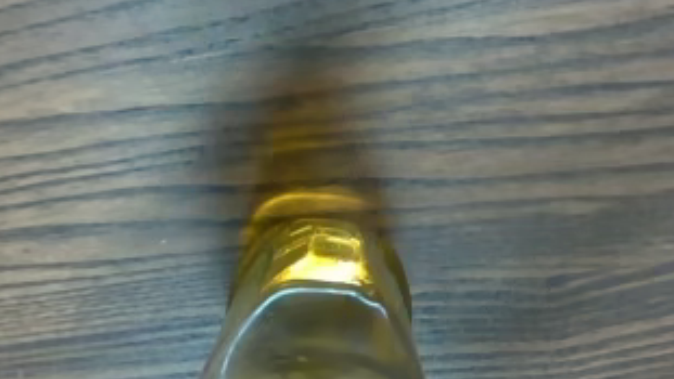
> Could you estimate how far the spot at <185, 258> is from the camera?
About 0.194 m
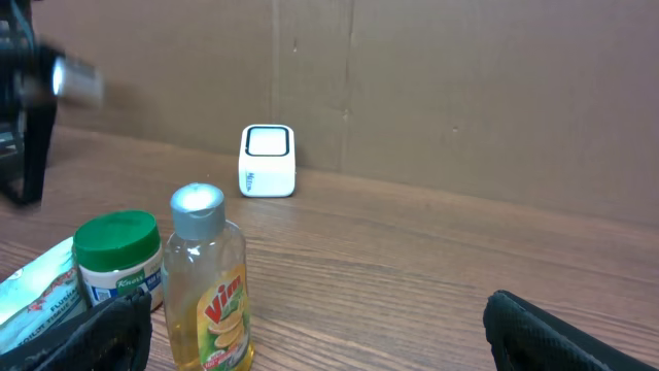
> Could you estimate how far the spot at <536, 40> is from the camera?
About 0.474 m
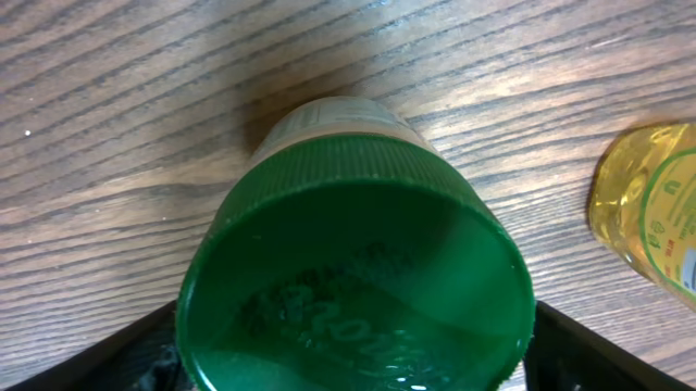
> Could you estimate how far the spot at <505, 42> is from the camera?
About 0.125 m
